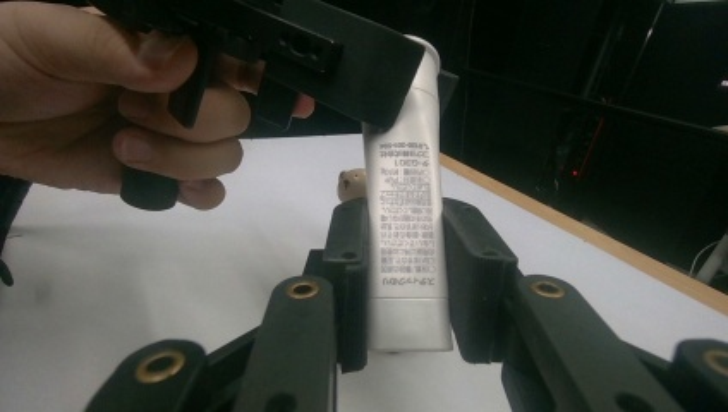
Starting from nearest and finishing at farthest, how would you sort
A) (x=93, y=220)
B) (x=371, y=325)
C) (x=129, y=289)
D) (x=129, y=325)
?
(x=371, y=325), (x=129, y=325), (x=129, y=289), (x=93, y=220)

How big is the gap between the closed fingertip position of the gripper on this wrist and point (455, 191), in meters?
0.41

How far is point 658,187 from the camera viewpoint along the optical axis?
1.60 m

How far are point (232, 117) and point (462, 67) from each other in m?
1.45

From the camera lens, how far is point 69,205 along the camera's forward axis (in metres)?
0.32

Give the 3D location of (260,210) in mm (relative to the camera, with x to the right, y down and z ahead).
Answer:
(-103, 3, 371)

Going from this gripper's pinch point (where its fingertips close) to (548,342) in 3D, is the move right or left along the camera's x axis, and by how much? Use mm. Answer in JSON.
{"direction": "right", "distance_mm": 19}

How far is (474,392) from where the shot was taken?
0.22m

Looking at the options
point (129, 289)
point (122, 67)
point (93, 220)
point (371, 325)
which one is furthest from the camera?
point (93, 220)

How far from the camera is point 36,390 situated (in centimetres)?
17.9

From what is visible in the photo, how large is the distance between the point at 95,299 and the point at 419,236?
0.793 feet

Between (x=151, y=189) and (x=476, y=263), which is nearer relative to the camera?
(x=476, y=263)

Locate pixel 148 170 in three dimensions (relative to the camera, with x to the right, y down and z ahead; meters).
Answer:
(-0.091, -0.015, 0.156)

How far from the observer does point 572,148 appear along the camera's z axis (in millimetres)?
1955

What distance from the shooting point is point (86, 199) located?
33.5 centimetres

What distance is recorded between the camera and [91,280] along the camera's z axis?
24.9 centimetres

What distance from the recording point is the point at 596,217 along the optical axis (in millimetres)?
1909

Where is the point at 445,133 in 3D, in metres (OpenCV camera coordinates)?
(0.343, -0.312, 1.563)

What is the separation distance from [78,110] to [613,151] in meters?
2.14

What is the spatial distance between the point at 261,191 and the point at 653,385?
0.40 m

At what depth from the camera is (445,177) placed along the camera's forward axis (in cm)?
54.3

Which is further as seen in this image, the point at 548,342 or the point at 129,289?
the point at 129,289

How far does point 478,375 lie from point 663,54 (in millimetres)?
2042

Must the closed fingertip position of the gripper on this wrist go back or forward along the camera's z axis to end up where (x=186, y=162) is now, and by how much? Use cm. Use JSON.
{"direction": "forward", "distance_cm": 4.4}

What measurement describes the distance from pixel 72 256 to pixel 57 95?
17.6 cm

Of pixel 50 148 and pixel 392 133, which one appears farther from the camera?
pixel 50 148

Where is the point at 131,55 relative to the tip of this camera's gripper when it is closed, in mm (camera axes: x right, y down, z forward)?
(-81, -55, 2)
